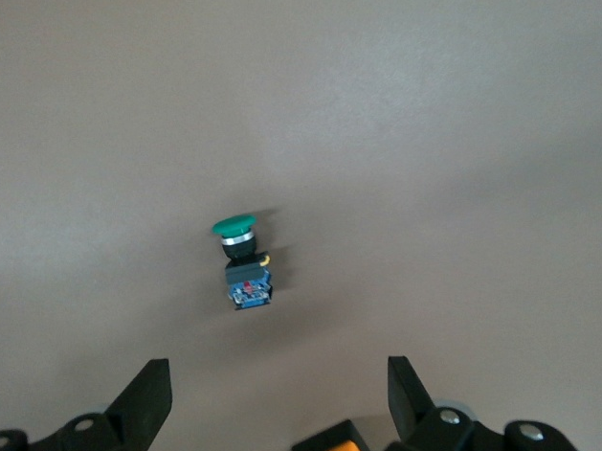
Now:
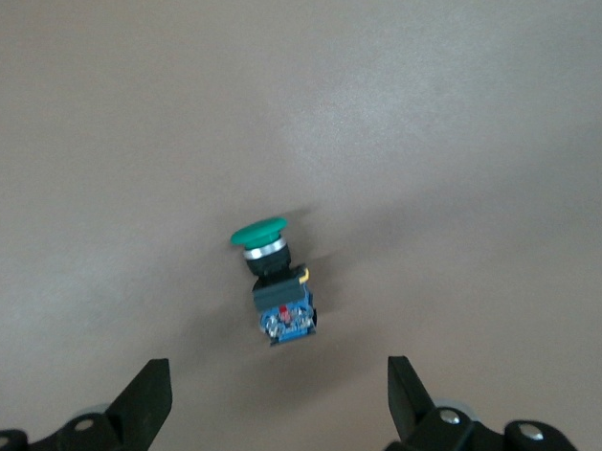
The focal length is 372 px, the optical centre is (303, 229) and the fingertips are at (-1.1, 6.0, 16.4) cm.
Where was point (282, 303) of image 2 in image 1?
[246, 279]
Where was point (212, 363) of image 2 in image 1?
[190, 320]
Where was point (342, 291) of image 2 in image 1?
[294, 274]
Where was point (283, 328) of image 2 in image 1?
[246, 298]
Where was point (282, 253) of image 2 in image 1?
[250, 242]
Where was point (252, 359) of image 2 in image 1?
[221, 318]
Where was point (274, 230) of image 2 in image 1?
[245, 225]
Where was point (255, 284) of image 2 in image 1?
[228, 264]
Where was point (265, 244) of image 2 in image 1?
[237, 235]
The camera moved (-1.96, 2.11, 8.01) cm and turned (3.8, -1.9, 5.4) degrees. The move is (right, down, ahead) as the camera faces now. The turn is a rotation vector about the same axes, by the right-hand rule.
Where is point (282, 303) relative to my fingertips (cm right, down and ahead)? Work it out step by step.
In image 1: (246, 279)
Lens distortion: small
Without the rotation = (246, 279) rotated by (-3.8, 1.9, -5.4) degrees = (264, 309)
Parallax in x = 264 - 282 = -18 px
Pixels from centre = 264 - 303 = -39 px
Depth = (focal length * move right - pixels from centre * move ahead) / parallax = (372 * (-1.96) - (-39) * 8.01) / (-18) = (-729.12 - (-312.39)) / (-18) = -416.73 / (-18) = 23.2 cm
Right of the camera = (x - centre x) * depth / focal length = (282 - 303) * 23.2 / 372 = -1.3 cm
Down from the camera = (y - centre y) * depth / focal length = (303 - 229) * 23.2 / 372 = 4.6 cm
Offset = (right, down, depth) - fingertips = (-1.3, 4.6, 23.2) - (-1.1, 6.0, 16.4) = (-0.2, -1.4, 6.8) cm
Between the fingers? no
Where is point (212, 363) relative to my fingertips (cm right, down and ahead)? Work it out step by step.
In image 1: (190, 320)
Lens distortion: small
Without the rotation = (190, 320) rotated by (-3.8, 1.9, -5.4) degrees = (212, 355)
Parallax in y = 355 - 363 = -8 px, too small to triangulate
Estimated depth: about 27.8 cm
Right of the camera = (x - centre x) * depth / focal length = (212 - 303) * 27.8 / 372 = -6.8 cm
Down from the camera = (y - centre y) * depth / focal length = (363 - 229) * 27.8 / 372 = 10.0 cm
Offset = (right, down, depth) - fingertips = (-6.8, 10.0, 27.8) - (-1.1, 6.0, 16.4) = (-5.7, 4.0, 11.4) cm
Between the fingers? no
